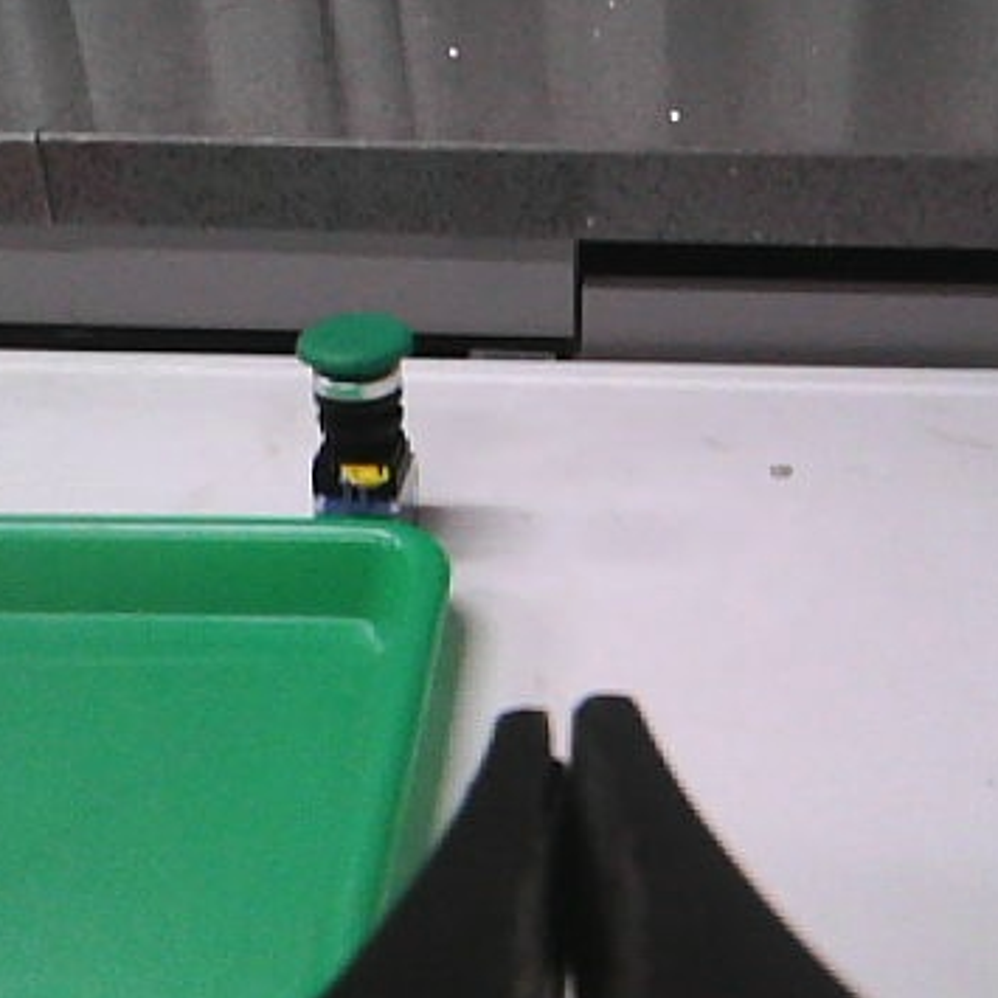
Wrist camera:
[request] How much left-right adjustment before the fingers are lined up with the green tray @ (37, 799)?
[reply] Roughly 5.6in to the left.
[request] how far do I still have to push forward to be even with the green tray
[reply] Around 8.6in forward.
